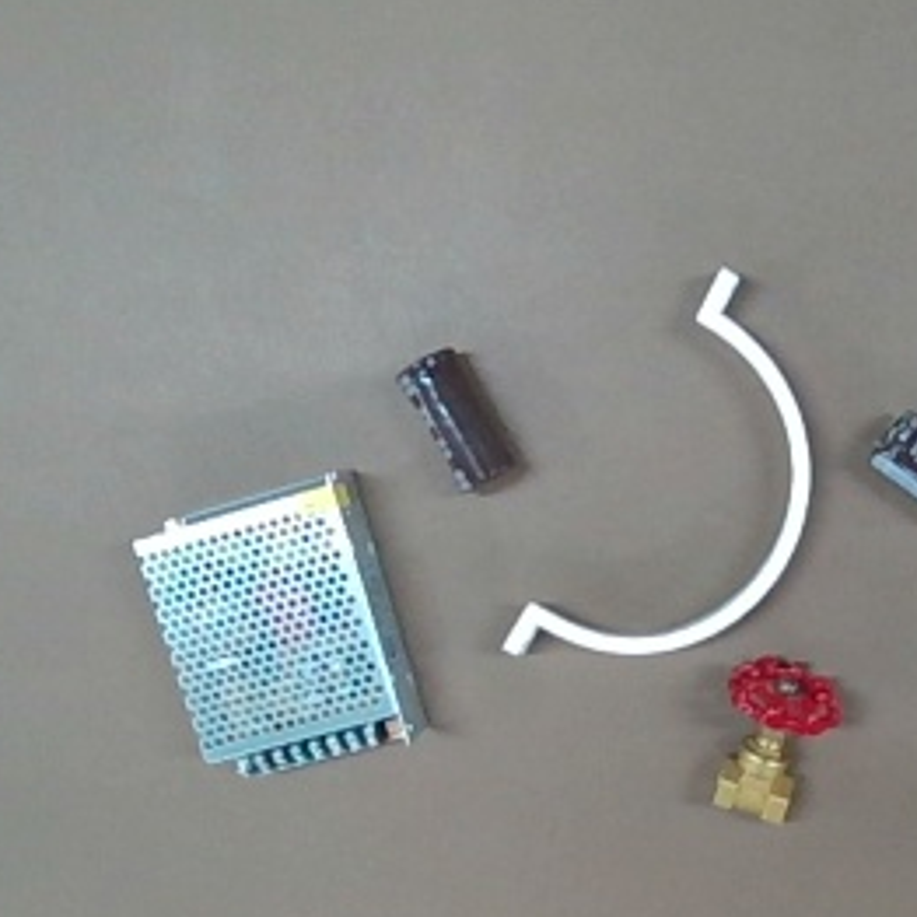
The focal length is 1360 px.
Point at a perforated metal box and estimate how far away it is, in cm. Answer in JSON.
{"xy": [264, 586], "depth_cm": 61.8}
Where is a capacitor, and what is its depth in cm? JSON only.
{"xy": [446, 393], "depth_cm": 61.1}
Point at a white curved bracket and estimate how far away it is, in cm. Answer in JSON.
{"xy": [537, 621], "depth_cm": 62.4}
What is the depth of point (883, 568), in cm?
62.6
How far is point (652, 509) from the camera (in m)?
0.631
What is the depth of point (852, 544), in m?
0.625
